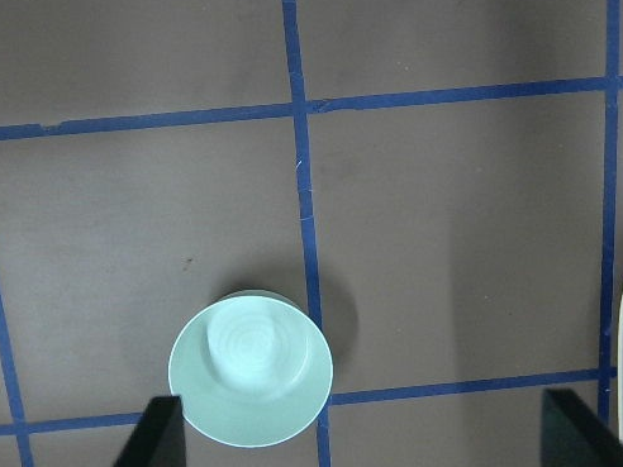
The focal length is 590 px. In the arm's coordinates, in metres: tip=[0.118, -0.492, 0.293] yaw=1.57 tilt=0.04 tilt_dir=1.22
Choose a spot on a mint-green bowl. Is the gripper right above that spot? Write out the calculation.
Mint-green bowl: pixel (250, 361)
Going straight down, the gripper lands at: (316, 221)
Gap right in the picture ≈ -0.056 m
Gap up in the picture ≈ -0.113 m
Picture right, in the arm's axes = (cos(yaw), sin(yaw)) = (cos(1.57), sin(1.57)) = (0.001, 1.000)
Picture up, in the arm's axes = (-sin(yaw), cos(yaw)) = (-1.000, 0.001)
Move = gap right × picture right + gap up × picture up = -0.056 × (0.001, 1.000) + (-0.113) × (-1.000, 0.001) = (0.113, -0.056) m
Target = tip + move = (0.118, -0.492) + (0.113, -0.056) = (0.231, -0.548) m
Distance to move = √(0.113² + (-0.056)²) = 0.126 m
Lined up (within 0.02 m)? 0.126 ≥ 0.02, so no
